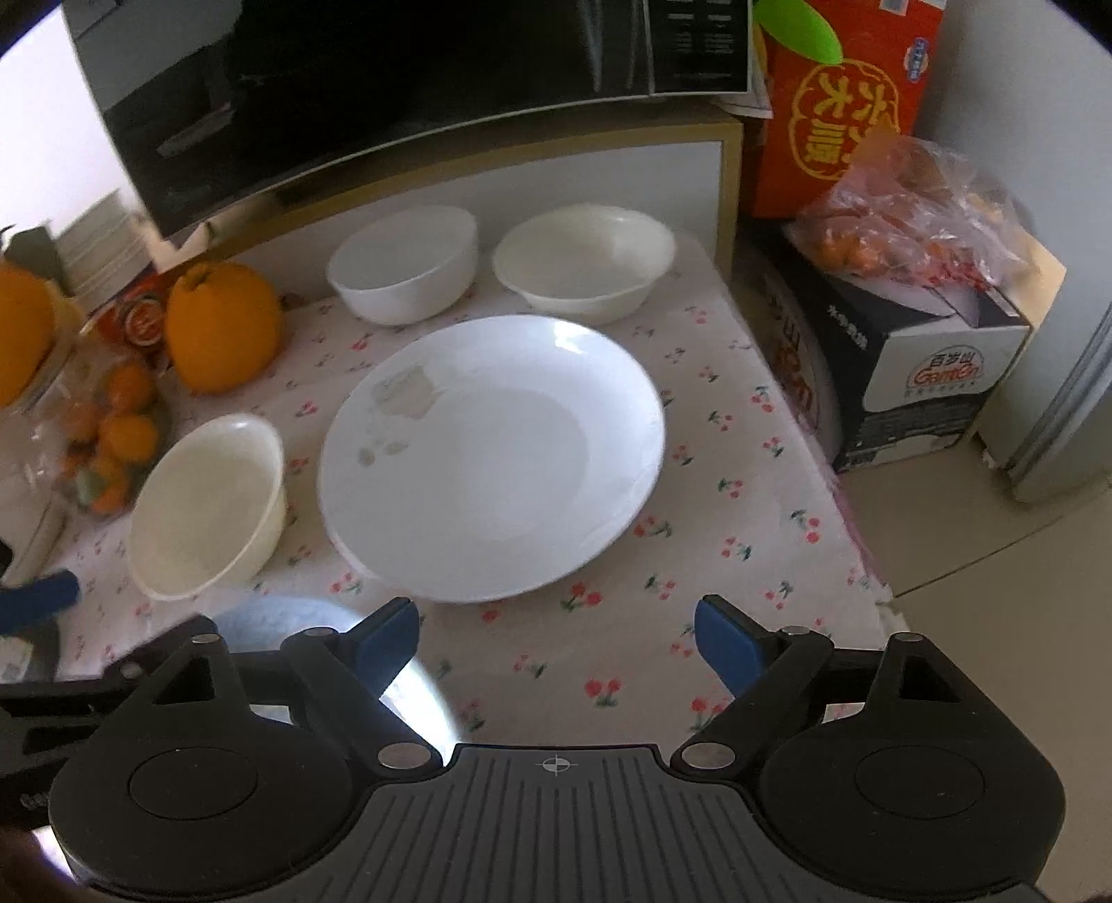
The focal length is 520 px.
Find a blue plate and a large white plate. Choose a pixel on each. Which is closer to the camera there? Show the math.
Blue plate: at (279, 622), depth ≈ 21.0 cm
Large white plate: at (494, 459), depth ≈ 28.3 cm
Depths: 21.0 < 28.3
Answer: blue plate
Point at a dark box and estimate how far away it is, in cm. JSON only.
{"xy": [904, 376], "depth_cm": 46.1}
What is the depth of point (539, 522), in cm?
25.8
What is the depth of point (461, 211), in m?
0.35
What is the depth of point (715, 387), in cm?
28.9
